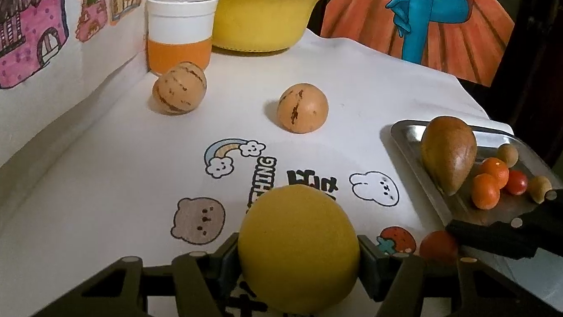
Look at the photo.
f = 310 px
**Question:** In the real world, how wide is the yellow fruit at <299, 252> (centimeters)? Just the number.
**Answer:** 4.9

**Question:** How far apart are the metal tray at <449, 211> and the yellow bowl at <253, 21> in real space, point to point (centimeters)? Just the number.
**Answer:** 31.7

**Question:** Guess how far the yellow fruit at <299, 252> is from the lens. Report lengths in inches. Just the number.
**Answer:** 4.5

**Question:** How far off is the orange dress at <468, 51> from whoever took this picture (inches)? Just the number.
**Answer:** 31.2

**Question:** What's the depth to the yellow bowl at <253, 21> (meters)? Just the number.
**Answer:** 0.361

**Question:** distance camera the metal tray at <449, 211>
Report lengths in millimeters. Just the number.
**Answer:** 204

